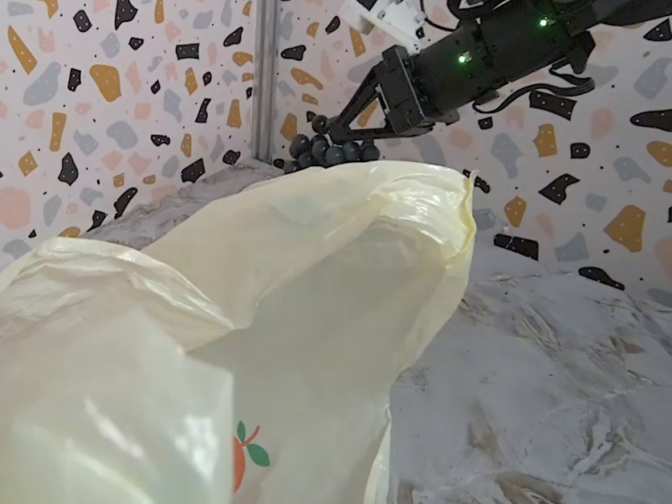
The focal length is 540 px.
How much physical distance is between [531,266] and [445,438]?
1.072 ft

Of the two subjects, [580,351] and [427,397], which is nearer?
[427,397]

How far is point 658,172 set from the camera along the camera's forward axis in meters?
0.77

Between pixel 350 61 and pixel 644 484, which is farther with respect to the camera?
pixel 350 61

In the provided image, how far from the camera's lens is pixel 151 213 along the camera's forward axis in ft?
2.46

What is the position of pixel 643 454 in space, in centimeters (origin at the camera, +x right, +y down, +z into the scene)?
(23.6, 14.9, 55.3)

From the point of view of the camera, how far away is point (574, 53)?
45.1cm

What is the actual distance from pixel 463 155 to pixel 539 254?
0.531 feet

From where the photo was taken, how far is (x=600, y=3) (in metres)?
0.41

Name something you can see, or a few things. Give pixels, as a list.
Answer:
- bag (75, 428)

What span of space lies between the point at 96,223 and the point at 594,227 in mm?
671

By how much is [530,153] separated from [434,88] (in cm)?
38.0

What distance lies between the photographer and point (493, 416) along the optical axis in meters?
0.55

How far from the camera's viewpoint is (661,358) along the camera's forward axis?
0.67m

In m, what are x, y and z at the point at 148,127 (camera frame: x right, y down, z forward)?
(-0.280, -0.173, 0.762)

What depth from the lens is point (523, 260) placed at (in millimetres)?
792

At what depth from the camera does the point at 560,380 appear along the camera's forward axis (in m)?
0.61

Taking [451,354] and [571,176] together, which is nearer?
[451,354]
